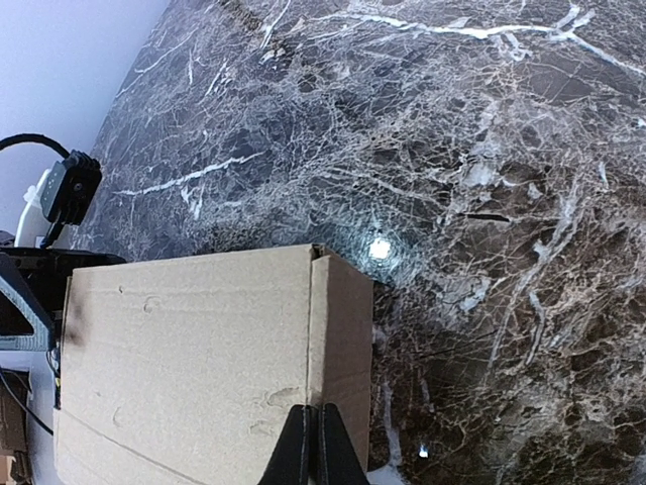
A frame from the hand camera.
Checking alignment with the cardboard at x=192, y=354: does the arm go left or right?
left
